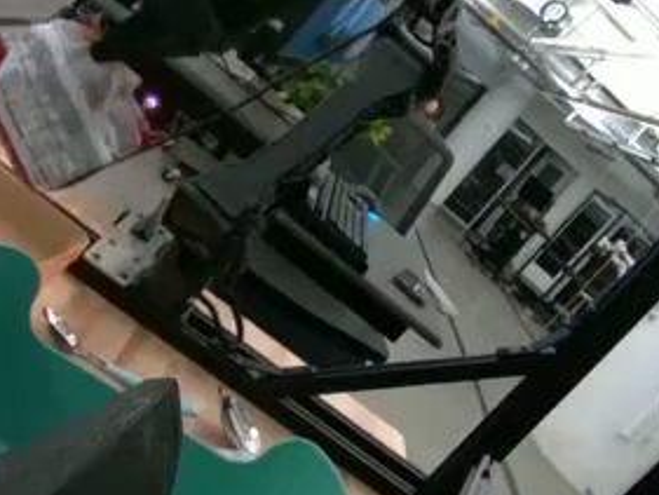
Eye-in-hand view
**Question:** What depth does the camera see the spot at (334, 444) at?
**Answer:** ~795 mm

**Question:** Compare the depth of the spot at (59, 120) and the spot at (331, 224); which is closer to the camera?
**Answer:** the spot at (59, 120)

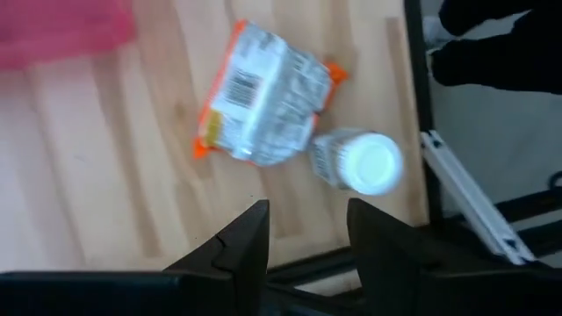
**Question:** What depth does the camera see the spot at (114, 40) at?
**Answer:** ~259 mm

